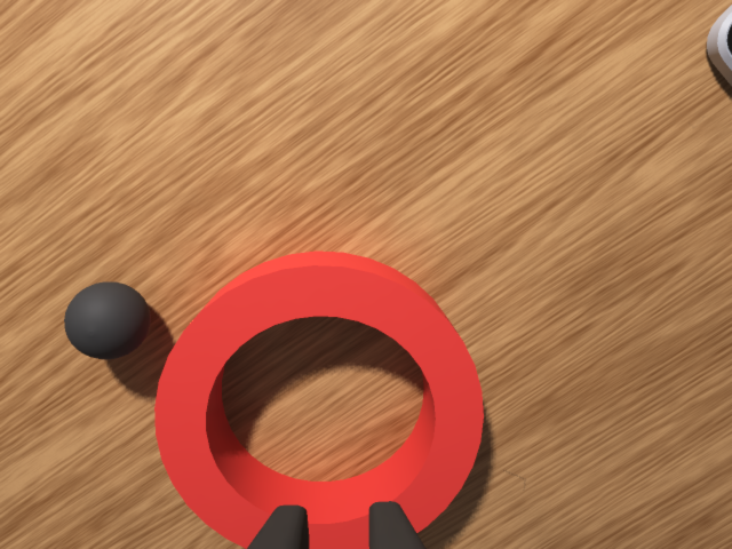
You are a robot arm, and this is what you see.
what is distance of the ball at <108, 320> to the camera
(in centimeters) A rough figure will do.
16 cm

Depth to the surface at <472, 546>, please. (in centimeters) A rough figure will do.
22 cm

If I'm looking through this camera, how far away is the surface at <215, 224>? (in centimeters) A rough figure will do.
18 cm

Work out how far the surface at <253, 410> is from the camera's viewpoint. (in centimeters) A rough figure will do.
20 cm

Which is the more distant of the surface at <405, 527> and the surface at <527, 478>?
the surface at <527, 478>

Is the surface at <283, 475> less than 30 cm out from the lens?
yes

